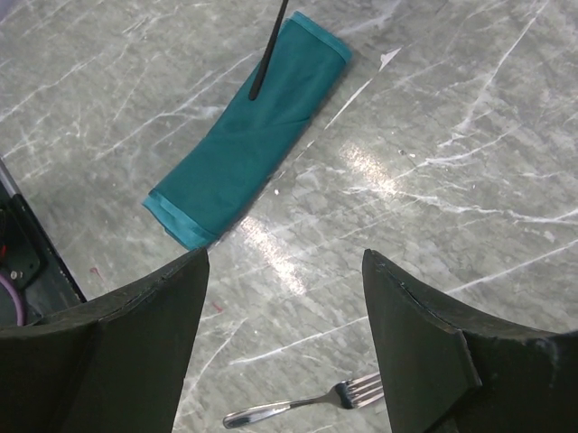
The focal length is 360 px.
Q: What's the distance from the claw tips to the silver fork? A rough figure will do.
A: 21 cm.
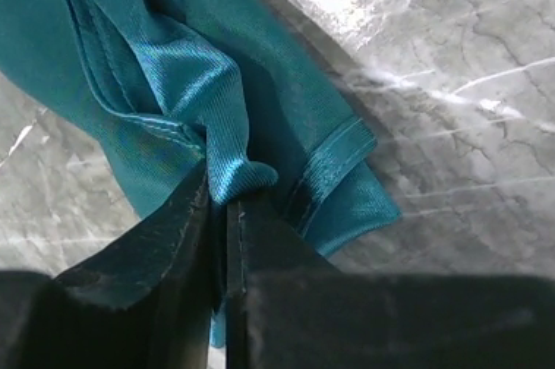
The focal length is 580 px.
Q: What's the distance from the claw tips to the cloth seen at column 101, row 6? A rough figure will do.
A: 5 cm.
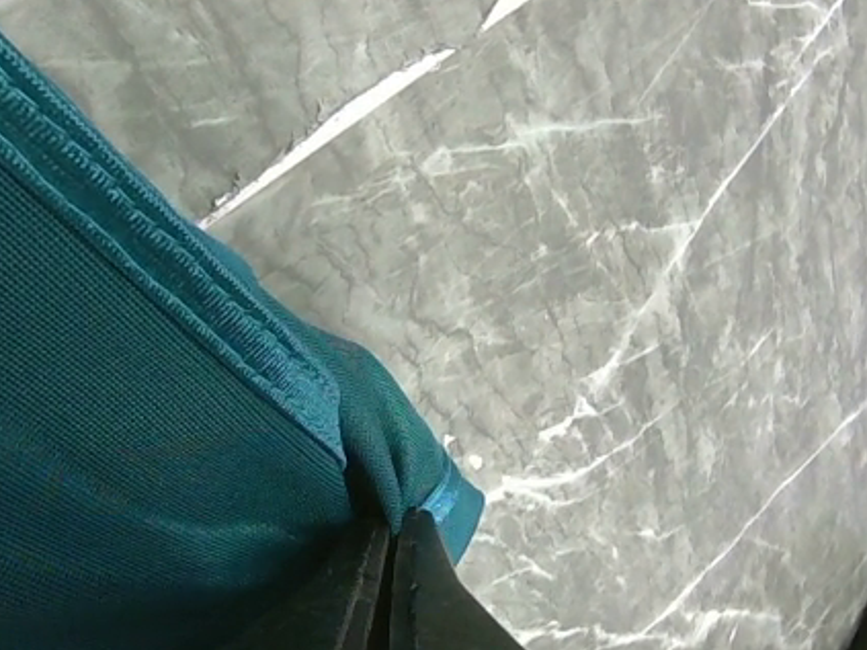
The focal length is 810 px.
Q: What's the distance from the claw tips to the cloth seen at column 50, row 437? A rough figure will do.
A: 6 cm.
